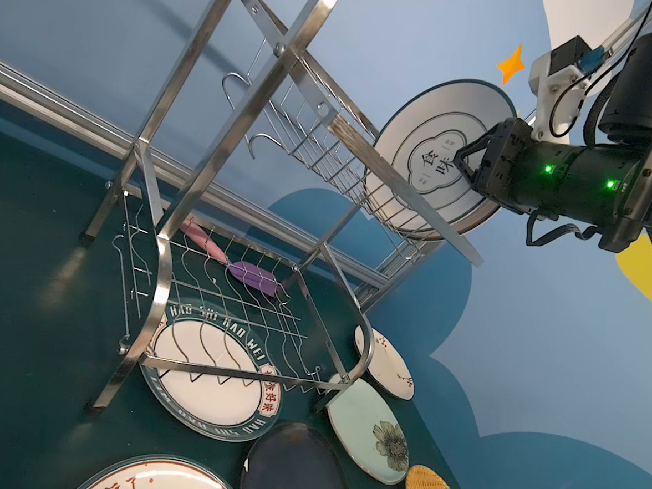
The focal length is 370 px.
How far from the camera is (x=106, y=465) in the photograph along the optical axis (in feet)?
1.035

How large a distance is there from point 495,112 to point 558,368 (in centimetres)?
55.1

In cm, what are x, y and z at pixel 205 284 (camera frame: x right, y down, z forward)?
(-18.2, 6.2, 58.0)

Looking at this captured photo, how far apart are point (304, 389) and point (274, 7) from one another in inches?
20.28

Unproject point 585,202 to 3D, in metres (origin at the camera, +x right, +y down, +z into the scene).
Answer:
(0.202, -0.028, 0.283)

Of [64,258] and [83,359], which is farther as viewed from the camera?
[64,258]

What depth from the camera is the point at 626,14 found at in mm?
847

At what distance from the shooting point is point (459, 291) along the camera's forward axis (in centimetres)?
92.0

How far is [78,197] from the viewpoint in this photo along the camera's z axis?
0.533m

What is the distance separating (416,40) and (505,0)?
7.16 inches

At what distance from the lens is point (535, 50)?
0.809 meters

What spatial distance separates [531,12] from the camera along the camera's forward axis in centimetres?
74.6

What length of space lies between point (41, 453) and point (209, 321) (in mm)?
238

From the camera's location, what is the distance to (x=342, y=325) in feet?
2.716

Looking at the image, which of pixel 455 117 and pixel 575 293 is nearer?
pixel 455 117

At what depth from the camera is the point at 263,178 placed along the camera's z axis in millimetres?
730

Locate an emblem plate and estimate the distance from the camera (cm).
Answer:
(407, 125), 52.4 cm

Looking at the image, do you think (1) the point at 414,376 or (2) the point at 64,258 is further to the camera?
(1) the point at 414,376
